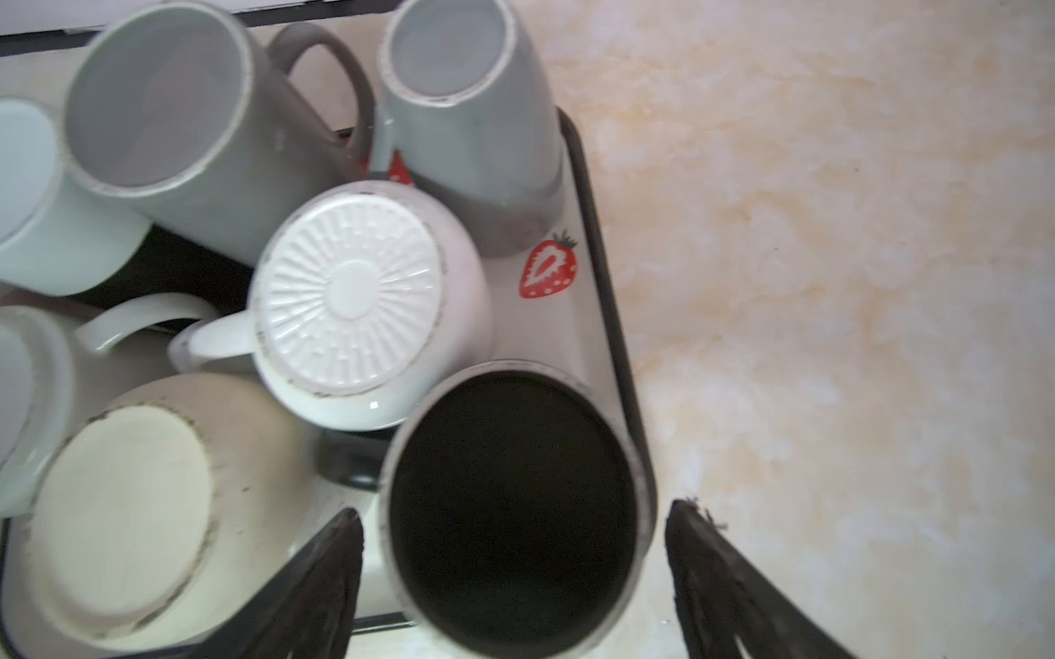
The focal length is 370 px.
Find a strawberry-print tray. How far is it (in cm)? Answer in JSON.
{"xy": [558, 328], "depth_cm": 21.5}
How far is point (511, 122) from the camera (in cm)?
13.9
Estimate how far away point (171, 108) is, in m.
0.127
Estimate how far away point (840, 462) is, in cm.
19.1
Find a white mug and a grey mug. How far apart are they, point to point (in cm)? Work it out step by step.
White mug: at (364, 319), depth ≈ 13.4 cm
Grey mug: at (195, 138), depth ≈ 12.4 cm
Difference in the image plane ≈ 7.7 cm
Depth difference = 13.4 - 12.4 = 1.0 cm
Distance = sqrt(difference in the image plane^2 + depth difference^2) = sqrt(7.7^2 + 1.0^2) = 7.8 cm
